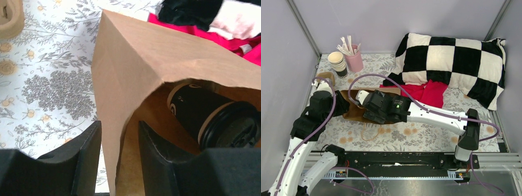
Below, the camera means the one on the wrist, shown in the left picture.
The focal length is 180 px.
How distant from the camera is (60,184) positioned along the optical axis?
0.05 meters

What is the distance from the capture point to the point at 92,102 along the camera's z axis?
14.73 inches

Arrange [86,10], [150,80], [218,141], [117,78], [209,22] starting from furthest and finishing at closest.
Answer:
[209,22]
[86,10]
[218,141]
[117,78]
[150,80]

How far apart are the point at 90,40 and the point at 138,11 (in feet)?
0.48

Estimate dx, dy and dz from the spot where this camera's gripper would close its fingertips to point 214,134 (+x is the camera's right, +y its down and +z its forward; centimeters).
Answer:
(10.9, 2.3, 6.5)

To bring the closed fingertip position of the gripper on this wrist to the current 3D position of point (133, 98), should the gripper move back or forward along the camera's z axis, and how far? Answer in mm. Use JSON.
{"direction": "back", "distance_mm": 20}

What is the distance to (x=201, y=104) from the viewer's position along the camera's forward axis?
0.800 ft

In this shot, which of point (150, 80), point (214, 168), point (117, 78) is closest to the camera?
point (214, 168)

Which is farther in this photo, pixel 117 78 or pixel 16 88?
pixel 16 88

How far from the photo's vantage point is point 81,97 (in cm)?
36.6

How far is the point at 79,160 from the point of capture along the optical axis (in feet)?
0.23

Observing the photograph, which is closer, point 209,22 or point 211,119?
point 211,119

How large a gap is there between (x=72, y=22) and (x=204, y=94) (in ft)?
1.00

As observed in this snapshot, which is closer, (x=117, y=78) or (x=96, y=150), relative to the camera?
(x=96, y=150)

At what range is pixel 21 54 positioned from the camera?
332mm

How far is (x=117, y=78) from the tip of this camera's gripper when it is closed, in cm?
4.5

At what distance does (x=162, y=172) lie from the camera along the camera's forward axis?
61 millimetres

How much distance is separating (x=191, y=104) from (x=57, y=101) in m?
0.25

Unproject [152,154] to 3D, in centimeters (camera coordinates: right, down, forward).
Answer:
(1.0, 2.6, 7.9)

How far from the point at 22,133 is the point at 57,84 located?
0.11 meters

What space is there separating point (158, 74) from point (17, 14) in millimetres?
287

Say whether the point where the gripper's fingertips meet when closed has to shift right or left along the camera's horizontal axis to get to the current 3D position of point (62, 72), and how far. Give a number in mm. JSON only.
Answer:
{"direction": "left", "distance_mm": 133}

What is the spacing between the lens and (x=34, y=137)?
32.8 cm

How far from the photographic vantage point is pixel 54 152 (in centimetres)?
8.0

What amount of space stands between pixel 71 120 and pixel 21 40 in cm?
18.6

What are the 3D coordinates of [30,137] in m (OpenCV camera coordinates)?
(-0.192, 0.076, 0.325)

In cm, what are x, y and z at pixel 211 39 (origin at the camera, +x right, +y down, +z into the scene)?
(21.6, -15.7, 47.9)
